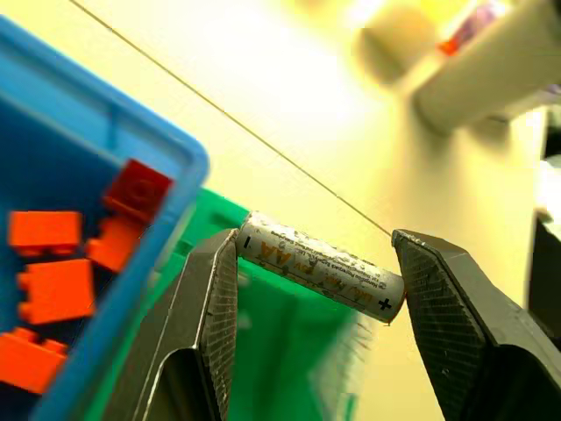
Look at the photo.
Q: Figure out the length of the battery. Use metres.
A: 0.048
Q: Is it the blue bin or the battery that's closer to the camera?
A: battery
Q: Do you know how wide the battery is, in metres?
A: 0.013
